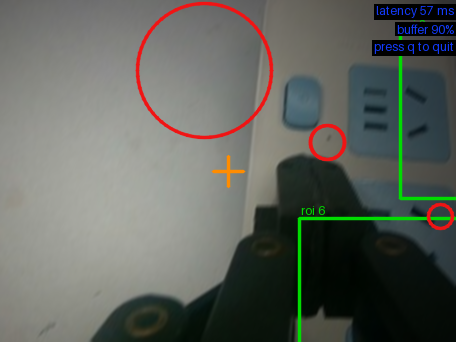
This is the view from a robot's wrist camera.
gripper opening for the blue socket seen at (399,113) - 34 mm
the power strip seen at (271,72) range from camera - 128 mm
